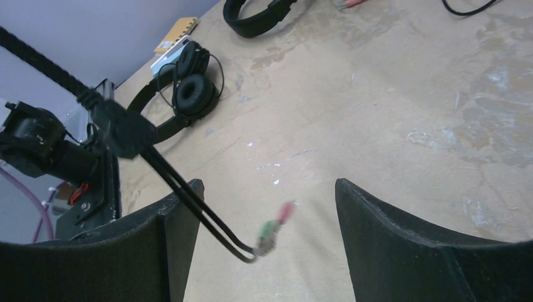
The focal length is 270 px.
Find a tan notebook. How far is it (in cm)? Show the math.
Location: (185, 24)
Edges: (156, 54), (193, 17)
Span in the image = sqrt((193 - 156)^2 + (54 - 17)^2) = 52 px
Actual span ≈ 11.8 cm
Depth = focal length * actual span / span in the image = 270 * 11.8 / 52 = 61.3 cm
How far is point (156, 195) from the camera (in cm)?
39.4
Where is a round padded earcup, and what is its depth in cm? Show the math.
Location: (193, 97)
Edges: (179, 111), (207, 78)
Span in the image = sqrt((207 - 179)^2 + (111 - 78)^2) = 43 px
Actual span ≈ 6.5 cm
Depth = focal length * actual span / span in the image = 270 * 6.5 / 43 = 40.8 cm
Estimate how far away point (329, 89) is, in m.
0.338
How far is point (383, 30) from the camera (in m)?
0.342
